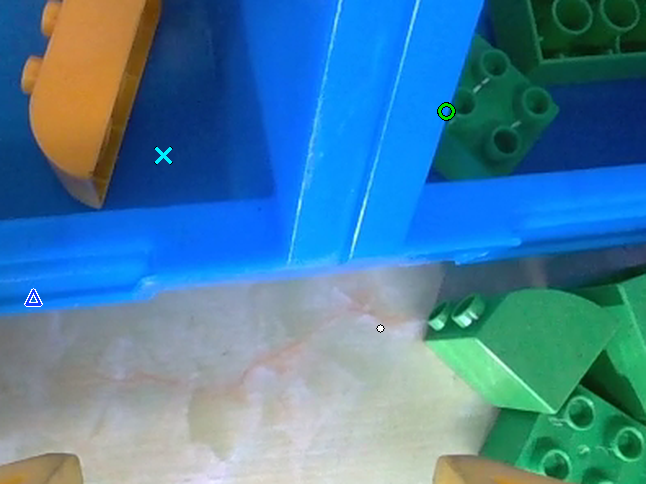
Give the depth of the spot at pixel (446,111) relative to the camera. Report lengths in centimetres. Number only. 10.8
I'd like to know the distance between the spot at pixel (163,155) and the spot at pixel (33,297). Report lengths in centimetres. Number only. 6.2
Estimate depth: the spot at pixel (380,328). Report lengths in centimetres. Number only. 19.3
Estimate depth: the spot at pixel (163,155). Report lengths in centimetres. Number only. 18.1
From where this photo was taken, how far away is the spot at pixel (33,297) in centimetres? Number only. 13.4
